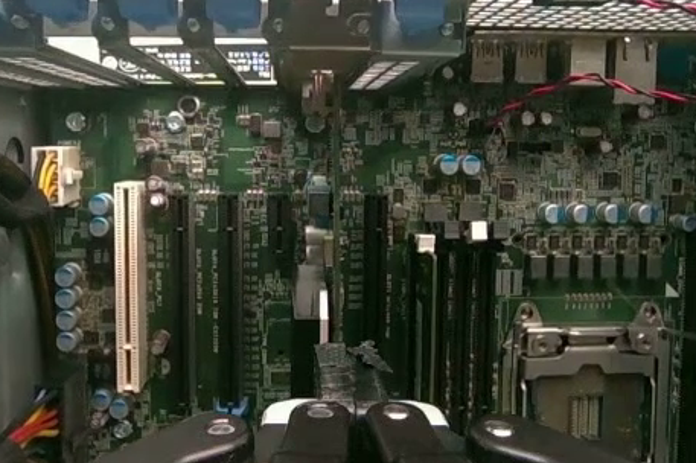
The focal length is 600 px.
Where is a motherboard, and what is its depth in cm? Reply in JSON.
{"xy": [491, 253], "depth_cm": 25.4}
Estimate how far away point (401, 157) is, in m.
0.257
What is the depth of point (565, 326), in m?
0.263
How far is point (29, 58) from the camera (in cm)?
16.2
